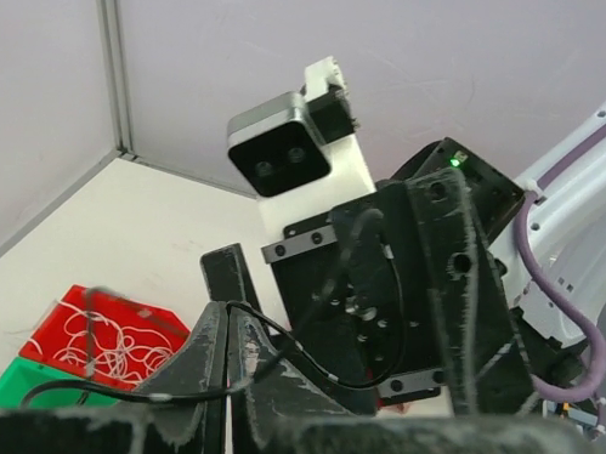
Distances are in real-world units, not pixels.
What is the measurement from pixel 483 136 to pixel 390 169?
0.15 meters

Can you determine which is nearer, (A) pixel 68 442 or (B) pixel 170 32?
(A) pixel 68 442

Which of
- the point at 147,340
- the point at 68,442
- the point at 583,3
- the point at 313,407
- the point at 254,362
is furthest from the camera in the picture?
the point at 583,3

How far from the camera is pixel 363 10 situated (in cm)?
77.8

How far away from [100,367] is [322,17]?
1.928ft

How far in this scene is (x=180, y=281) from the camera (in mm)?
770

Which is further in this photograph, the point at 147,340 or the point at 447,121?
the point at 447,121

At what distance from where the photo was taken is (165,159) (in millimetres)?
1056

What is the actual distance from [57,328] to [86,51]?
51.4 centimetres

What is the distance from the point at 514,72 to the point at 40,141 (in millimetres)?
727

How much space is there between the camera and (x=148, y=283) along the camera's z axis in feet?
2.50

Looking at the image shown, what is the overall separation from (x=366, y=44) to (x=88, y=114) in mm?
506

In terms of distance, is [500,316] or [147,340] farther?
[147,340]

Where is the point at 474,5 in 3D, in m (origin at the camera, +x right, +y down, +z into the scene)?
(0.222, -0.292, 0.734)

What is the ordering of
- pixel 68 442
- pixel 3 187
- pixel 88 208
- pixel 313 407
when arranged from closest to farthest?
1. pixel 68 442
2. pixel 313 407
3. pixel 3 187
4. pixel 88 208

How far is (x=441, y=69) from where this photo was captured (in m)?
0.80

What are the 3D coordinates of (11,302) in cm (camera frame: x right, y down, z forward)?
(-41.8, 10.9, 70.0)

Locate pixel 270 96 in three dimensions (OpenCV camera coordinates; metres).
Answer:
(-0.060, -0.223, 0.904)

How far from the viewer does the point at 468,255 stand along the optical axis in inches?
8.38

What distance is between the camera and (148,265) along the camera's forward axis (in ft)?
2.60

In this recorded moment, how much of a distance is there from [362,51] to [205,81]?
0.929 feet

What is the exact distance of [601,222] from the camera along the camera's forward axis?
467 millimetres

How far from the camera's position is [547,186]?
1.295 feet
